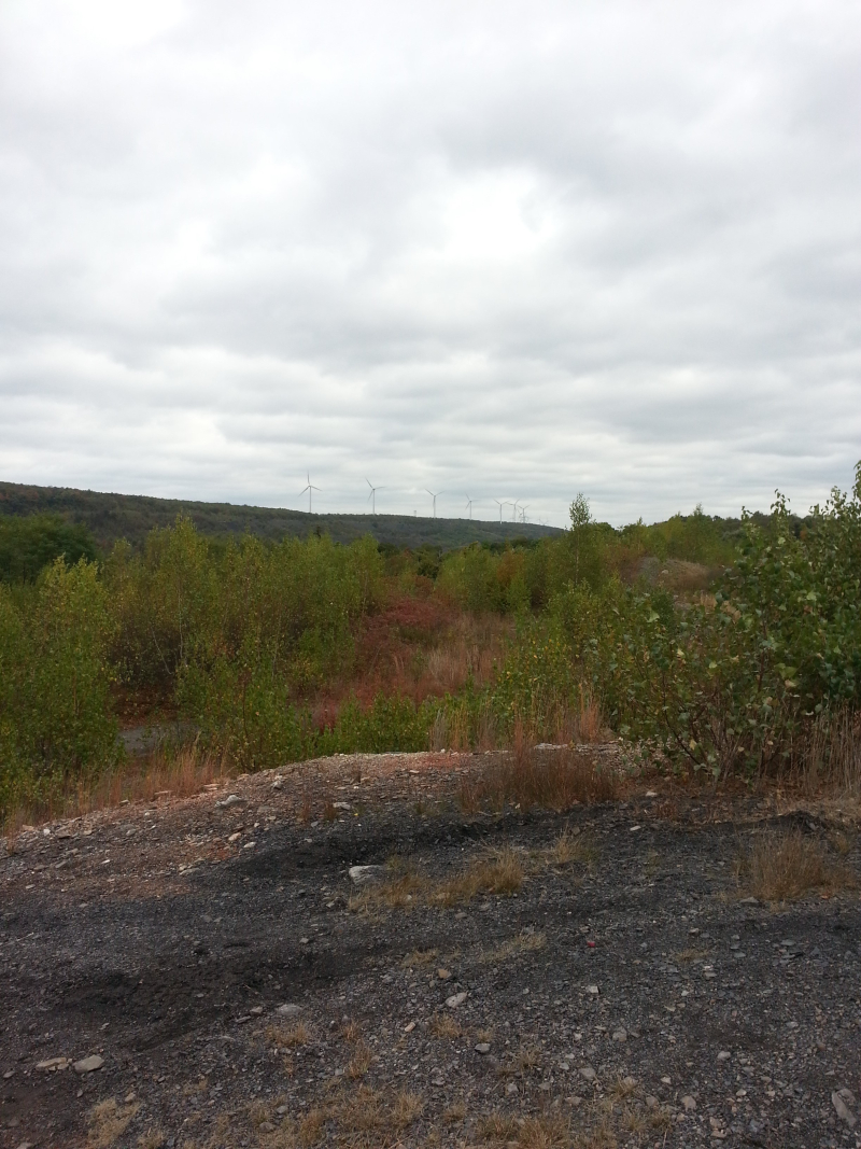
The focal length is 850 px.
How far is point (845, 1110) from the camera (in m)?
2.520
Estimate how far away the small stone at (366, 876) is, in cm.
485.9
